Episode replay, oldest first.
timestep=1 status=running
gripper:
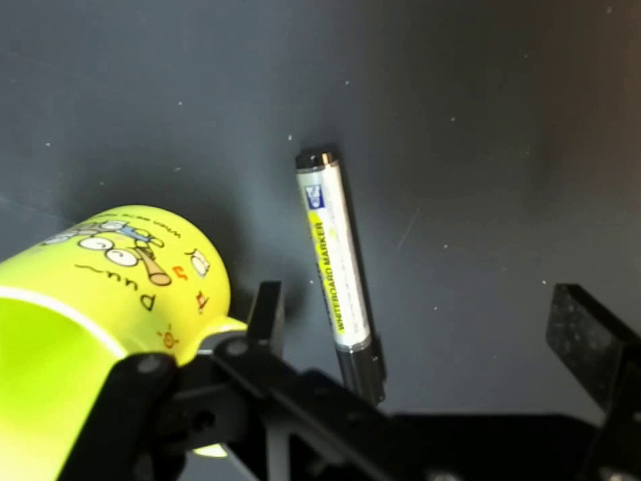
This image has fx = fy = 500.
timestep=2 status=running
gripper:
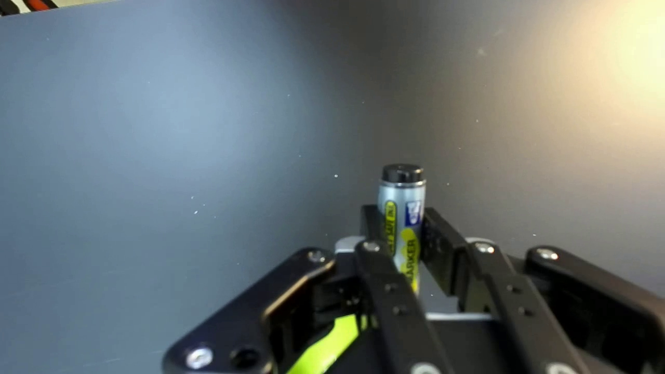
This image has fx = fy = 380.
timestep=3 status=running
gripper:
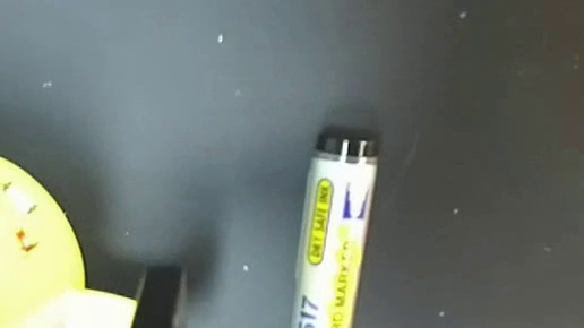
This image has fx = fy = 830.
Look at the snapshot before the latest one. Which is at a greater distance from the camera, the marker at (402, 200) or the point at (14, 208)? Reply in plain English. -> As for the marker at (402, 200) and the point at (14, 208), the farther away is the point at (14, 208).
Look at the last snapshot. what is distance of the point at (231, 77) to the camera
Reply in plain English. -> The z-distance from the camera to the point at (231, 77) is 24.5 centimeters.
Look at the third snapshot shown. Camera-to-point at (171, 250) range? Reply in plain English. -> The distance from the camera to the point at (171, 250) is 25.2 centimeters.
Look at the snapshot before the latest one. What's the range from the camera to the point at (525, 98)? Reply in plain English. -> In camera coordinates, the point at (525, 98) has a depth of 36.6 centimeters.
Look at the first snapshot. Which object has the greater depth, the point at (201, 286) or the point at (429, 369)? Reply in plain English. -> Ranking the point at (201, 286) and the point at (429, 369) by depth, the farther comes out as the point at (429, 369).
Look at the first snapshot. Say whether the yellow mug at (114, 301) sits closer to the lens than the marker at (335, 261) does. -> Yes
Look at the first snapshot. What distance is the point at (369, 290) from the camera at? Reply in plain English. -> The distance between the lens and the point at (369, 290) is 23.9 centimeters.
